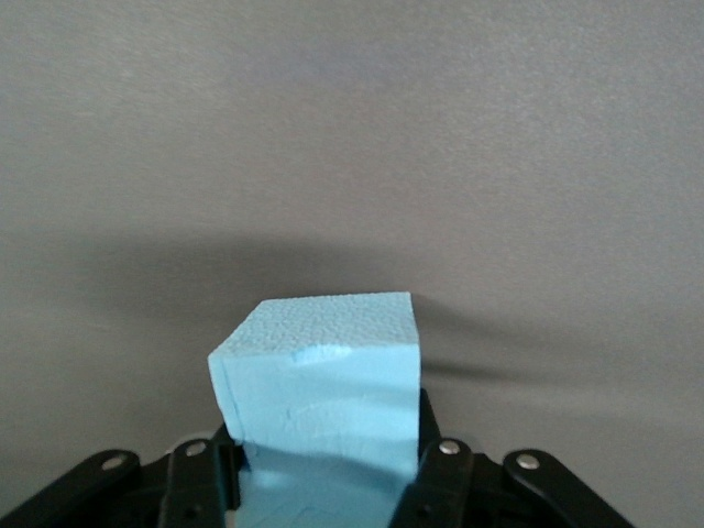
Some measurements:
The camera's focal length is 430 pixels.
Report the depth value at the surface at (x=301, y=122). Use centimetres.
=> That's 16.3 centimetres.
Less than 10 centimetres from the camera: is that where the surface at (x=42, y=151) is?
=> no
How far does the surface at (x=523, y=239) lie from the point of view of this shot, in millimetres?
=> About 166 millimetres.
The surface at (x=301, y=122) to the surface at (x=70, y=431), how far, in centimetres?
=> roughly 17.5 centimetres
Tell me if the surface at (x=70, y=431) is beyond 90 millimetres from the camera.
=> yes
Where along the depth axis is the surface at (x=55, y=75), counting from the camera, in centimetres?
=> Around 16.6 centimetres.
